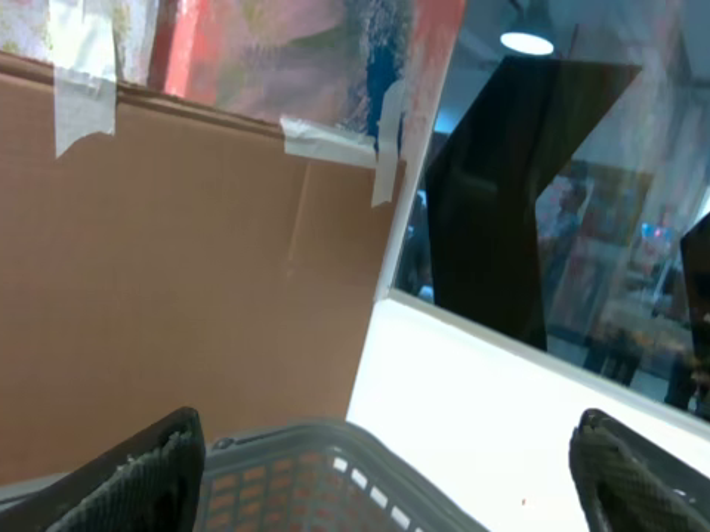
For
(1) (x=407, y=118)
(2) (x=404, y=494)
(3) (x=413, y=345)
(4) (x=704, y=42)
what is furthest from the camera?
(3) (x=413, y=345)

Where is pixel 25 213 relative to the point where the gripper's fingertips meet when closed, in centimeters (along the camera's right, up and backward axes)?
(-28.5, 7.8, -33.0)

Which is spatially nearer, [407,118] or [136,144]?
[136,144]

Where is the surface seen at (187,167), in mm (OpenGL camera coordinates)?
(-176, 104, -517)

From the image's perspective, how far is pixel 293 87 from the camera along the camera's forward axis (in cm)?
58.9

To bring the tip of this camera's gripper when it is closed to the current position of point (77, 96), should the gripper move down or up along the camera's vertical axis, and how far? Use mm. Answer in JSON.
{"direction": "up", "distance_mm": 179}

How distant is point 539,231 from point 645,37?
29.6cm

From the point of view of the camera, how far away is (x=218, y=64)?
51.4cm

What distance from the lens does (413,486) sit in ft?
1.667

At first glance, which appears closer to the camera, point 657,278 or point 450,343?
point 657,278

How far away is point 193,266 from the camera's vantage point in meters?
0.560

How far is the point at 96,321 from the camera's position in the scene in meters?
0.499

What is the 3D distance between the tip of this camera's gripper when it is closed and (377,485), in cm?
49.4

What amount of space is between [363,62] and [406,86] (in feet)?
0.334

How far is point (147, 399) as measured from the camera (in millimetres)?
572

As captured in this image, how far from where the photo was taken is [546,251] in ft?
2.338

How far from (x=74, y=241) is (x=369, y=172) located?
40.5cm

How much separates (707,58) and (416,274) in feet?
1.701

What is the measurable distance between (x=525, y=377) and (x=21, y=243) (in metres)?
0.641

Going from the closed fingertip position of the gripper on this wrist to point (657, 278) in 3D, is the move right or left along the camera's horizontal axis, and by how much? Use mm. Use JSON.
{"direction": "right", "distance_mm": 403}

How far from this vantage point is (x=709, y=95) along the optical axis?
1.893 feet

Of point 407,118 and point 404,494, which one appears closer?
point 404,494

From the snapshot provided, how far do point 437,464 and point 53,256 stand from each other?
0.637 m

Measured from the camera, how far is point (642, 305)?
0.633 m

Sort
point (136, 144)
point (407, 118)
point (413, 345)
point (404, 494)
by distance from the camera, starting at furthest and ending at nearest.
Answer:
point (413, 345), point (407, 118), point (404, 494), point (136, 144)

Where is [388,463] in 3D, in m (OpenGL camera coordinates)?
(0.038, -0.221, -0.536)

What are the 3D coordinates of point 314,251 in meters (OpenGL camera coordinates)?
(-0.057, 0.020, -0.695)
